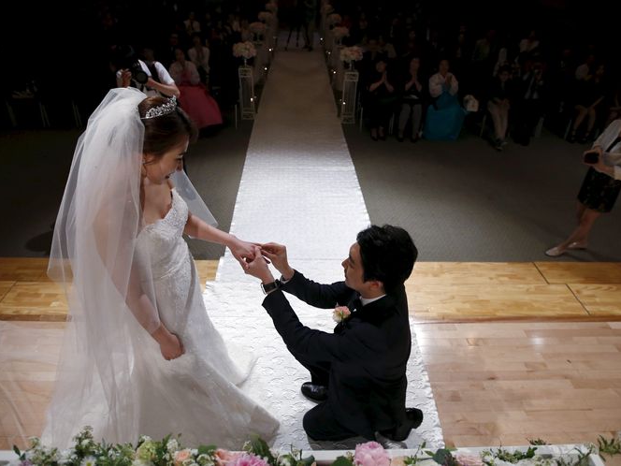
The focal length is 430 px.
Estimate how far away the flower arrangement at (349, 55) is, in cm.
705.1
